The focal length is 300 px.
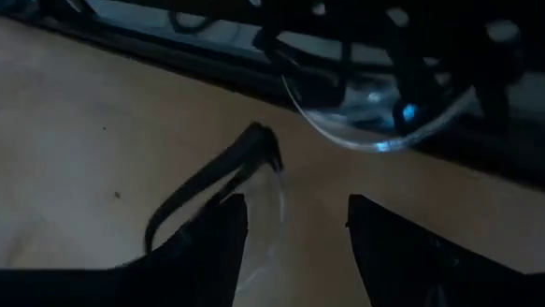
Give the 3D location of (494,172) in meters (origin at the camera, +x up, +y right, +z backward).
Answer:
(-0.008, 0.095, -0.130)

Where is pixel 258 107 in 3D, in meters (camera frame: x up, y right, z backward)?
(0.028, -0.009, -0.186)

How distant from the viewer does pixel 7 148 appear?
0.246m

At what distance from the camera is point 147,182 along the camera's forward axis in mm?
186

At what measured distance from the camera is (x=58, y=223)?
0.193 m

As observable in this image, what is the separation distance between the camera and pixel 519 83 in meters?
0.104

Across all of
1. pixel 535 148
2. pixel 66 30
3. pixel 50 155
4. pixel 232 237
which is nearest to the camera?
pixel 232 237

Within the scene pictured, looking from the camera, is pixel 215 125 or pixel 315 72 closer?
pixel 315 72

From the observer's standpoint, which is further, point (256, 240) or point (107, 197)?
point (107, 197)

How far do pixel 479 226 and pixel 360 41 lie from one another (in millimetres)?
90

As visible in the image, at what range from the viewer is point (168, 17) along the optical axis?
0.189 metres

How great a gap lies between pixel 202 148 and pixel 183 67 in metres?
0.066

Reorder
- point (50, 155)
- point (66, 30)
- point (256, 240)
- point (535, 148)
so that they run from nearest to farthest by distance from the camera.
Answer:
point (535, 148)
point (256, 240)
point (50, 155)
point (66, 30)

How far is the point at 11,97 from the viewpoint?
11.04 inches

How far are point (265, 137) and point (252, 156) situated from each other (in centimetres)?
1.4

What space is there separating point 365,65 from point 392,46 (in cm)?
1.8

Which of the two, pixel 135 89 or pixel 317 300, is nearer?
pixel 317 300

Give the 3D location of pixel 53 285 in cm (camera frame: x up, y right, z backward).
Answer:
(-1.5, -2.5, -3.4)

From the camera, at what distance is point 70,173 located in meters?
0.210

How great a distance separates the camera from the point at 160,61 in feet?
0.740

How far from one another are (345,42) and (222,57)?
0.087 meters

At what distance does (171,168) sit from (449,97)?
150mm

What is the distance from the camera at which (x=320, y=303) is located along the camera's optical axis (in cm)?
12.9
